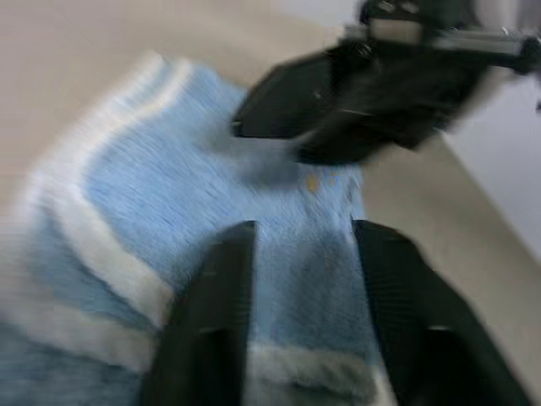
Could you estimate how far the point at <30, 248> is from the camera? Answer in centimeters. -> around 8.2 cm
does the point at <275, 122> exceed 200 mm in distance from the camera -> no
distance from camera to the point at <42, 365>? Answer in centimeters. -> around 7.3 cm
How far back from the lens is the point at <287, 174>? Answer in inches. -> around 5.6 in
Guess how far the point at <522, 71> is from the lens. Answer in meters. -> around 0.109 m
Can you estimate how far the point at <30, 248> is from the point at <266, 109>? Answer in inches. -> around 3.3 in
